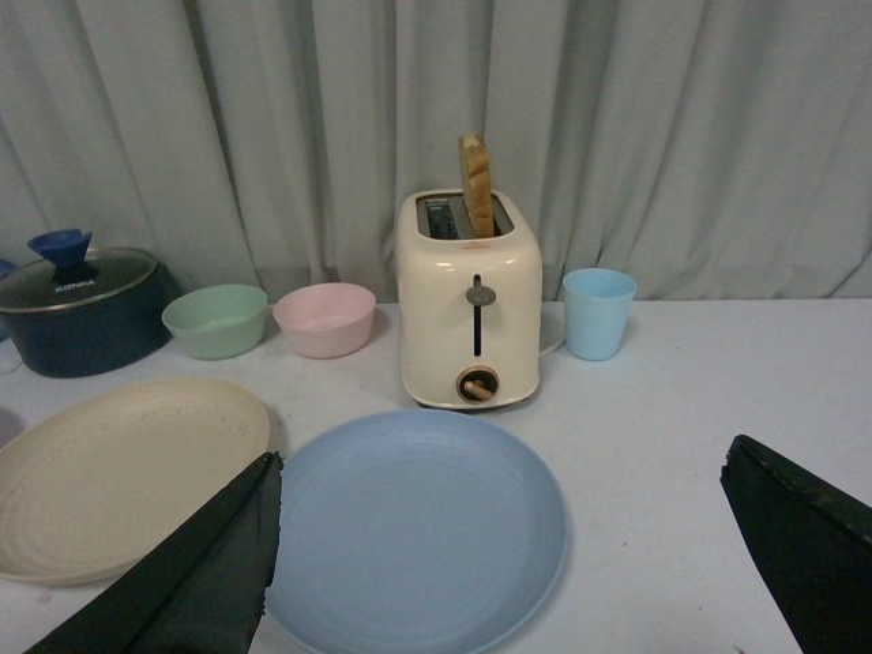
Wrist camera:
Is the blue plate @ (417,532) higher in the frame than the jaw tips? No.
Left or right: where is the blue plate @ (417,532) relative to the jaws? Left!
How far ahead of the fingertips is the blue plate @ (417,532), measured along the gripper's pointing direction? Looks like 19.5 centimeters.
